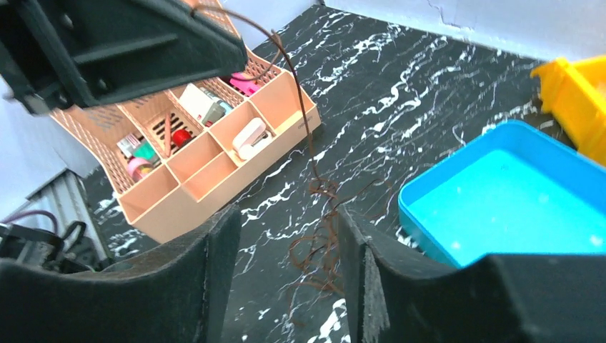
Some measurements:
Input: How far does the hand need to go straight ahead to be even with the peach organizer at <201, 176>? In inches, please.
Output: 8.6 inches
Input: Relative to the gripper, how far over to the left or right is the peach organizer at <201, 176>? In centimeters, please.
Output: Left by 14.5 centimeters
